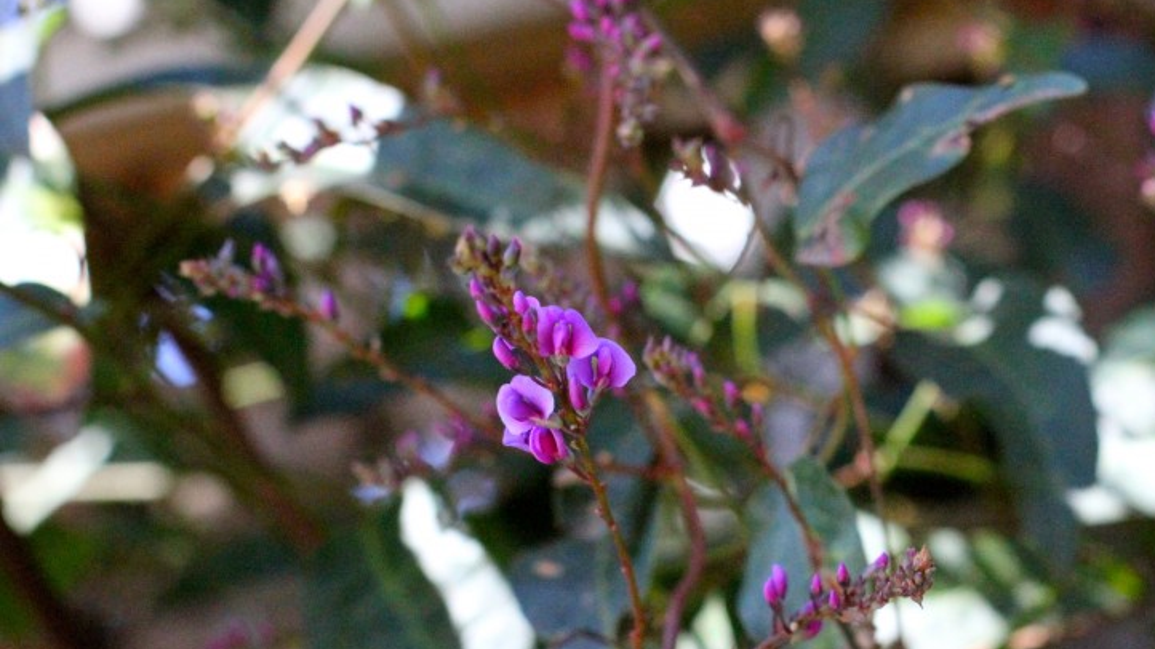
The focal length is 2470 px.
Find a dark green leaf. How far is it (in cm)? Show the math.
Pixel: (898, 159)
Edges: (797, 227), (1066, 72)
Size in the image = sqrt((1066 - 797)^2 + (227 - 72)^2) = 310 px
Actual size ≈ 8.0 cm
Distance = focal length * actual size / size in the image = 2470 * 8.0 / 310 = 63.7 cm
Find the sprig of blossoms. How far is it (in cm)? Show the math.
Pixel: (539, 354)
Edges: (472, 232), (583, 440)
Size in the image = sqrt((583 - 472)^2 + (440 - 232)^2) = 236 px
Actual size ≈ 5.0 cm
Distance = focal length * actual size / size in the image = 2470 * 5.0 / 236 = 52.3 cm
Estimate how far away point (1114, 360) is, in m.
0.884
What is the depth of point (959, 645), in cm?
82.6
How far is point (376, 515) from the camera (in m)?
0.802
